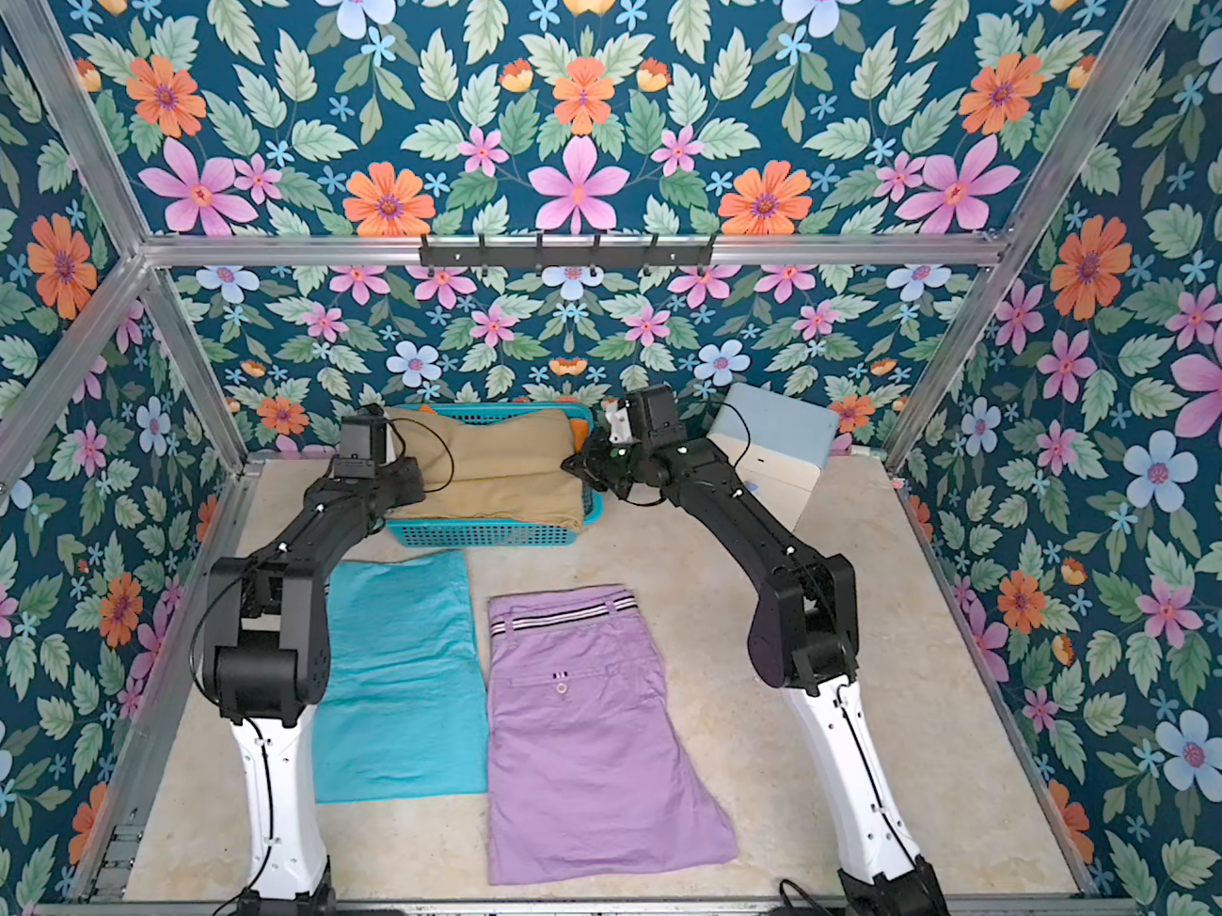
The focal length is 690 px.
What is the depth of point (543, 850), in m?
0.803
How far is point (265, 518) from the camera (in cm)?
115.6
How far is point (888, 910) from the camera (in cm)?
65.1
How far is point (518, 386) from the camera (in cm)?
115.7
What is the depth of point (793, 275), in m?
1.006
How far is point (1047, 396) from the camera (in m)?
0.909
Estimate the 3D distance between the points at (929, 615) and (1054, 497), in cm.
23.2
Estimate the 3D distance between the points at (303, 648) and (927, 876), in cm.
62.4
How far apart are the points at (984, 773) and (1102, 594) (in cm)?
26.2
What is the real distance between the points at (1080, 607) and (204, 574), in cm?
124.5
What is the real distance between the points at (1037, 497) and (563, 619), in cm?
66.5
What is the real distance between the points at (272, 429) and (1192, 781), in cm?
133.2
